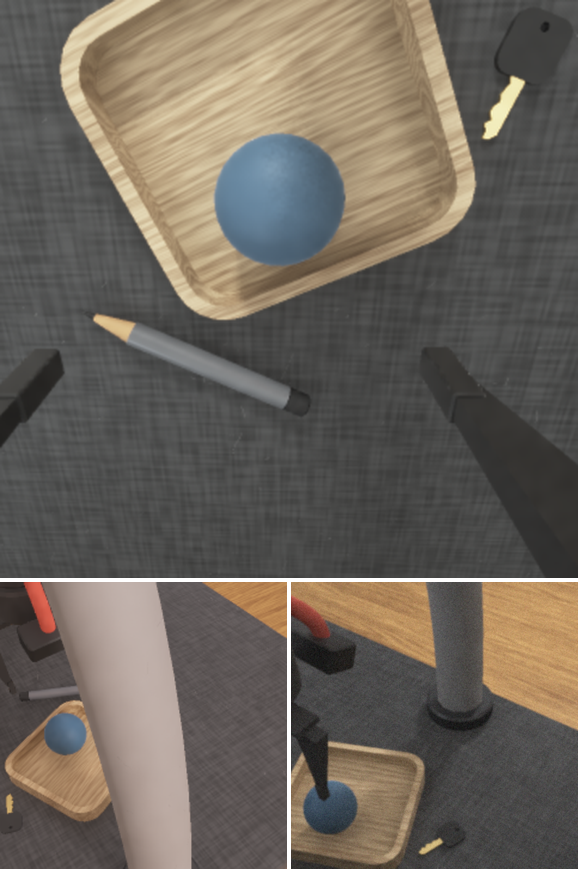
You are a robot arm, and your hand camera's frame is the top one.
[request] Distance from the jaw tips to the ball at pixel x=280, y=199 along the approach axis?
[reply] 0.054 m
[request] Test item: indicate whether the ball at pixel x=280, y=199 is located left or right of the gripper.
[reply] right
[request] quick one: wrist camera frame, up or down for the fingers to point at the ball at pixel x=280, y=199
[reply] up
